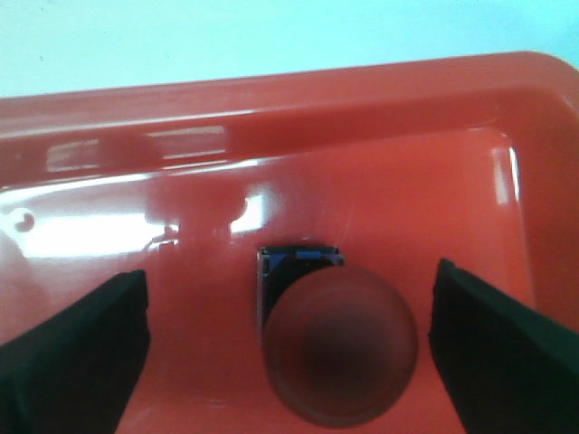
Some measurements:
[request] If I'm looking through this camera, how far away is the spot at pixel (44, 47), in inches?
[reply] 6.7 inches
[request] Quick one: depth of the spot at pixel (323, 92), in inches?
[reply] 6.2 inches
[request] What distance separates the spot at pixel (553, 42) from the spot at pixel (297, 382), in inches?
[reply] 8.0 inches
[request] Checking: how far is the spot at pixel (528, 362) from the spot at pixel (323, 92), in inches?
[reply] 4.3 inches
[request] is the spot at pixel (553, 42) more distant from the lens than the spot at pixel (297, 382)
Return a boolean.
[reply] true
[request] What's the camera's distance to the spot at pixel (27, 400), in inches?
[reply] 2.6 inches
